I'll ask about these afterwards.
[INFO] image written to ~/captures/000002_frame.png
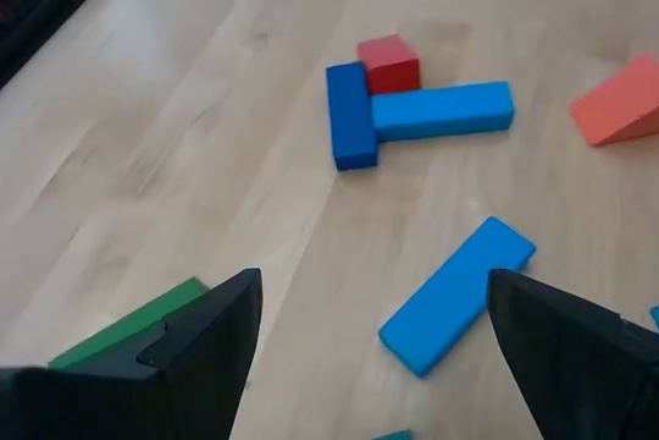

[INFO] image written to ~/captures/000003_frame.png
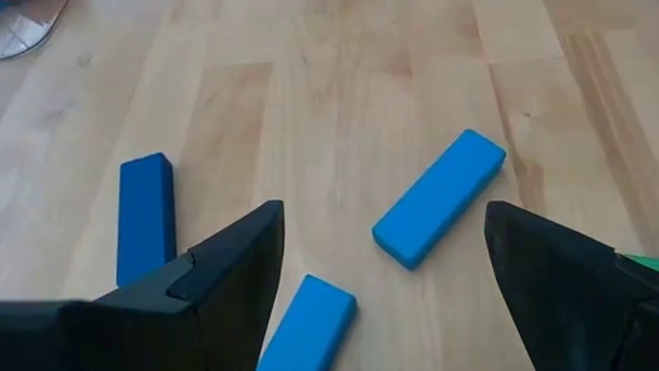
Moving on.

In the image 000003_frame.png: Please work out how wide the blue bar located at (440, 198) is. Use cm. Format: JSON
{"answer_cm": 2.6}
